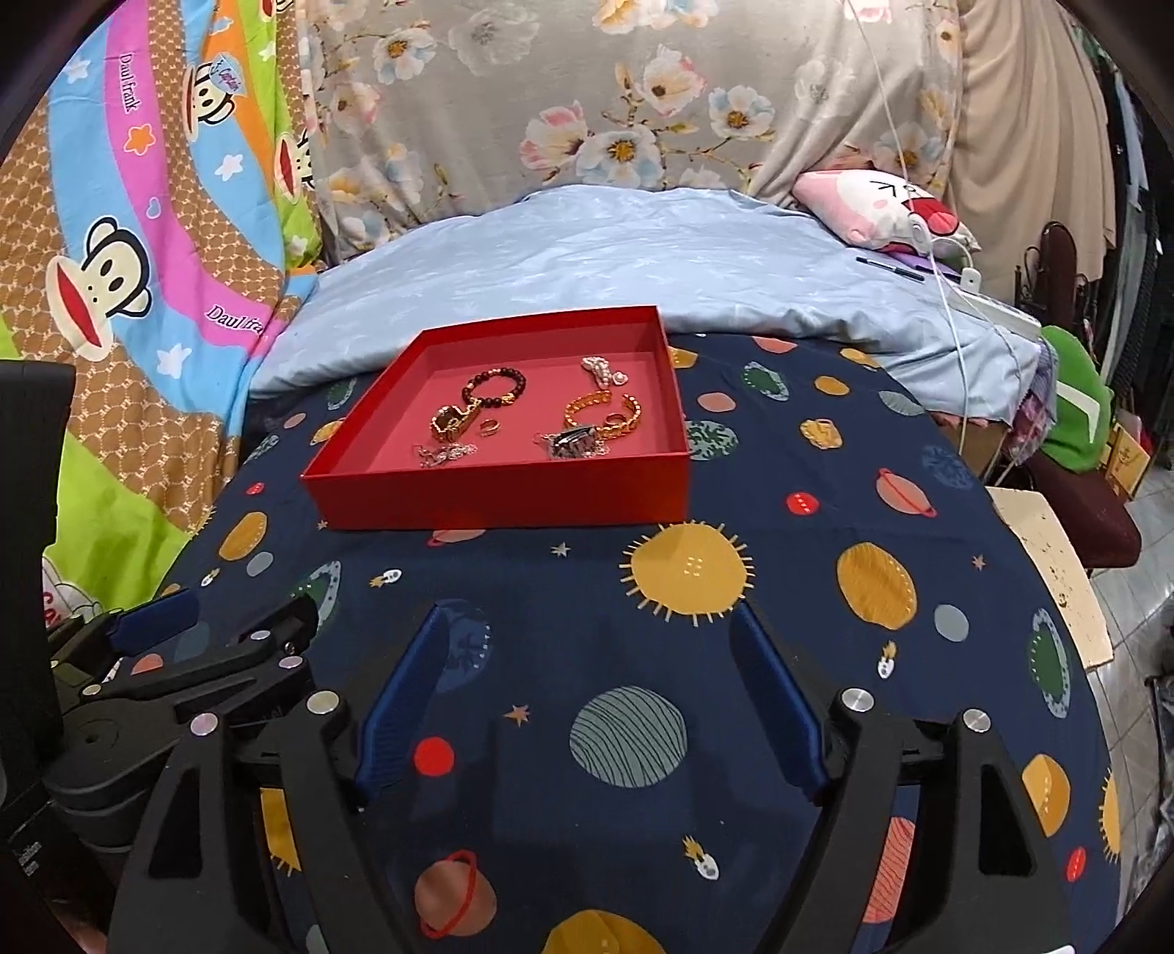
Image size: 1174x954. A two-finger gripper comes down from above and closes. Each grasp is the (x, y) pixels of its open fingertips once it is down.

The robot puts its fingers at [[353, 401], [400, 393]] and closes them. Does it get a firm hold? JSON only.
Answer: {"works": true}

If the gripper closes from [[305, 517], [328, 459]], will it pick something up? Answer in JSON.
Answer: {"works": false, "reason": "finger_hits_object"}

